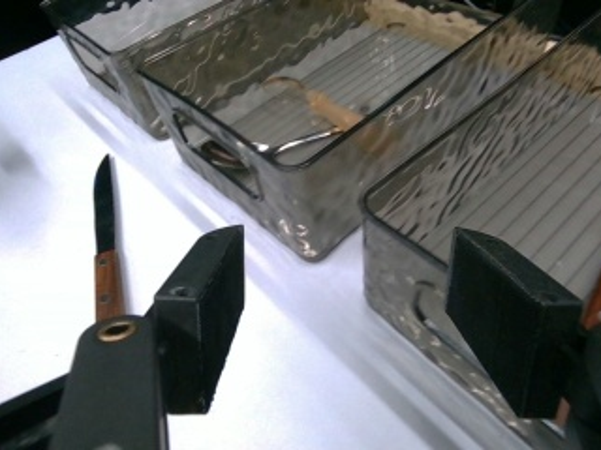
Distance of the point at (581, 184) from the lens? About 24.4 centimetres.
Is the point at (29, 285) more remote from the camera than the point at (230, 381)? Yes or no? Yes.
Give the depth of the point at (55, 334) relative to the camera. About 23.3 centimetres.
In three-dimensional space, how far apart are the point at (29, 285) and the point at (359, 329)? About 20.8 centimetres.
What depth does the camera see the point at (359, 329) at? About 20.7 centimetres.
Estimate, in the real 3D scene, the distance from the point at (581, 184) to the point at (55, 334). About 32.2 centimetres.
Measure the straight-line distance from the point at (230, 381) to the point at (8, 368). About 12.8 centimetres.
